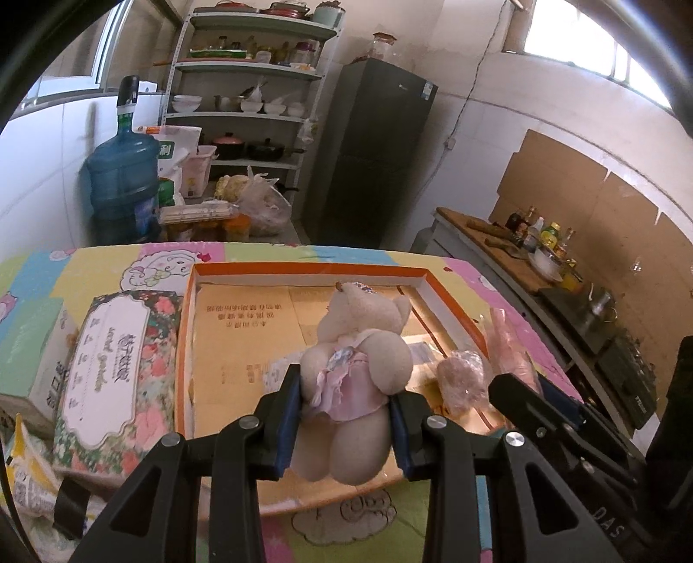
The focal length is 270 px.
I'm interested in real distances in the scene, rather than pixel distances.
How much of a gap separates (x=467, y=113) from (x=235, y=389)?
6.594 feet

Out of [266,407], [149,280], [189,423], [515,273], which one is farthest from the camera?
[515,273]

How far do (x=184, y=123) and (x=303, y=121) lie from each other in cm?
82.3

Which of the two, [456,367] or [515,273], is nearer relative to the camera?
[456,367]

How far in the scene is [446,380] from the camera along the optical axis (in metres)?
0.219

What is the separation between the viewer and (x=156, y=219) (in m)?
0.674

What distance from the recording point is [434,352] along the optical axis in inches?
10.86

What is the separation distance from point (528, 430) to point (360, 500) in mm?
120

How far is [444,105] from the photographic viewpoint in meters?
1.474

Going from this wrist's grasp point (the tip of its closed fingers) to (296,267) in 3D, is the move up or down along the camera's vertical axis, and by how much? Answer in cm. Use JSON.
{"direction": "up", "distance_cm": 7.4}

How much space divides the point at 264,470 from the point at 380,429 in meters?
0.042

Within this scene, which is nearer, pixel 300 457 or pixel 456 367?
pixel 300 457

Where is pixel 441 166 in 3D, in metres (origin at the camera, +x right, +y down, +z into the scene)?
(0.704, -0.985, 1.643)

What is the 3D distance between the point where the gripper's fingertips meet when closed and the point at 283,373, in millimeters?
52

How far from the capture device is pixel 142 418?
9.9 cm

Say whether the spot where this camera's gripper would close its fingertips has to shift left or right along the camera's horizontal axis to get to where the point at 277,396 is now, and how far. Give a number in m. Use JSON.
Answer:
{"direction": "left", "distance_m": 0.024}

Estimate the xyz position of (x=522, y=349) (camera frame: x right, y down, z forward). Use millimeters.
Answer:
(98, 25, 120)

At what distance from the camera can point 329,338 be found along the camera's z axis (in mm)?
123

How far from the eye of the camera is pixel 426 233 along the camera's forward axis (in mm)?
1422

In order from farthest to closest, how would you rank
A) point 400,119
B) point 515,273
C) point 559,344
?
1. point 400,119
2. point 515,273
3. point 559,344

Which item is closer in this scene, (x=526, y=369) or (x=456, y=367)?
(x=526, y=369)

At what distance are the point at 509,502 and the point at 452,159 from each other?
1965 millimetres

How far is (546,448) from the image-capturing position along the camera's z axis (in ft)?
0.253

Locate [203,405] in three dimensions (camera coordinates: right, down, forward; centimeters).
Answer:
(-10.3, 7.5, 16.6)

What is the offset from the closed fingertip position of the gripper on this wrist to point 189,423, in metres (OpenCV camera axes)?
(-0.104, 0.046, 0.014)

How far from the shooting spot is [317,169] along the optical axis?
70.89 inches

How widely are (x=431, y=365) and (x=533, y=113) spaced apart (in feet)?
5.433
